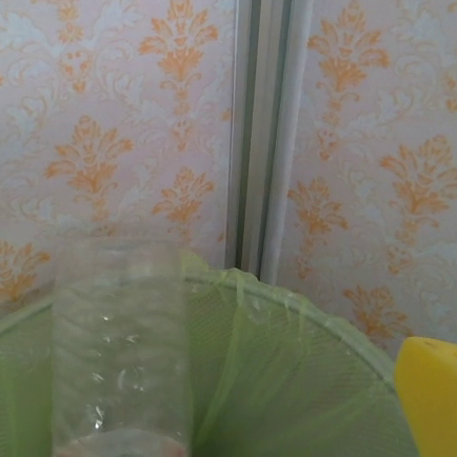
the aluminium post @ (264, 110) L/R of the fingertips: Right
in-hand camera vertical offset from the tool axis to the aluminium post @ (264, 110): Up: 0.2 cm
remaining stroke from the jaw tips to the aluminium post @ (264, 110): 22.6 cm
